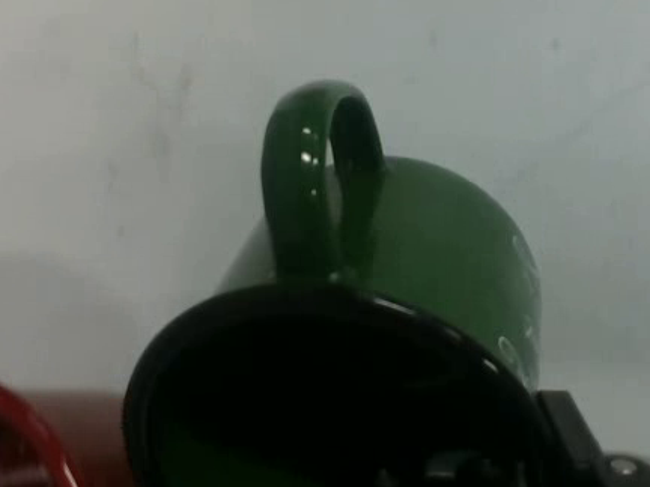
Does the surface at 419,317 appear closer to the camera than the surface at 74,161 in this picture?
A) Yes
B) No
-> A
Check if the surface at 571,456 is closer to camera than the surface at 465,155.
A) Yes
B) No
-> A
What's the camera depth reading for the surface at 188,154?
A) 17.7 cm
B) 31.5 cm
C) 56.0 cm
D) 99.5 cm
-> B
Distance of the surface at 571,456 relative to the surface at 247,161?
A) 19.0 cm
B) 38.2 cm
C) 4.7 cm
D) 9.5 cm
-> A
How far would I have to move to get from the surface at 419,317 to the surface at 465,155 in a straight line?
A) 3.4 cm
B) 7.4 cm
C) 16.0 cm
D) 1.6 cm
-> C
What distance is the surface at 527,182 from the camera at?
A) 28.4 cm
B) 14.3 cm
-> A
